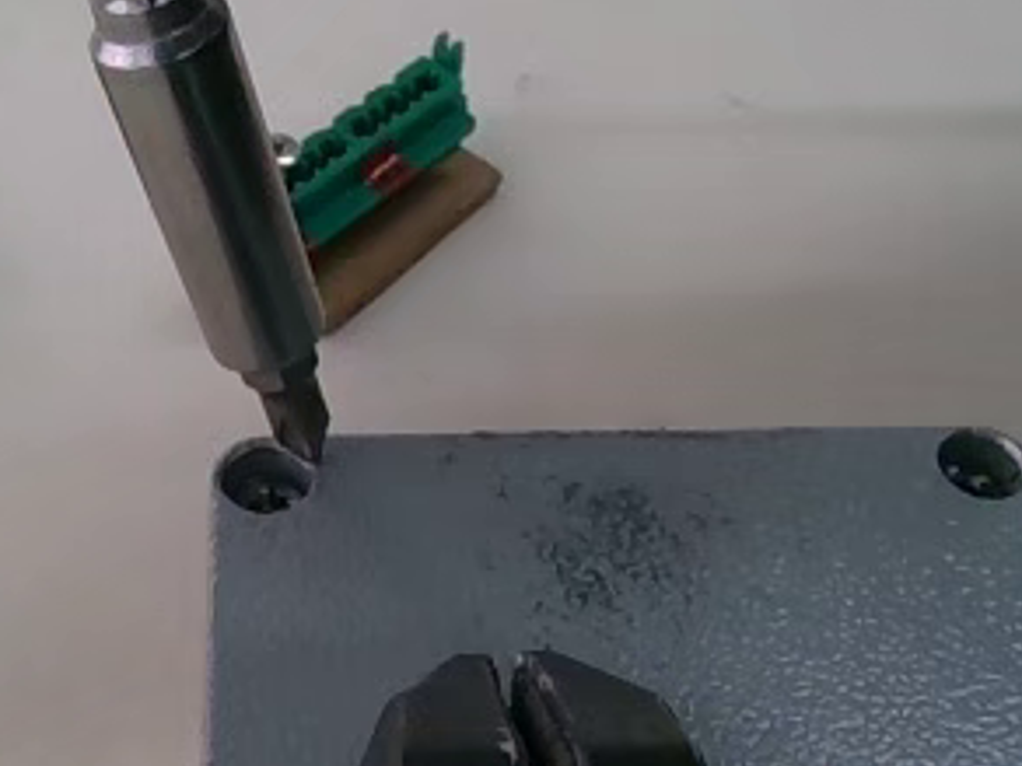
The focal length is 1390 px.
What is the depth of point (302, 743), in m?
0.102
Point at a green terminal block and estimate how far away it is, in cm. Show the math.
Location: (411, 124)
Opposite edges: (354, 106), (412, 181)
Size in pixels = √((412 − 354)² + (181 − 106)²) = 95 px
Actual size ≈ 1.4 cm
Distance from the camera = focal length × actual size / size in pixels = 1390 × 1.4 / 95 = 20.5 cm
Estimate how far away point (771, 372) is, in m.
0.203
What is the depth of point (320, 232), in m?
0.199
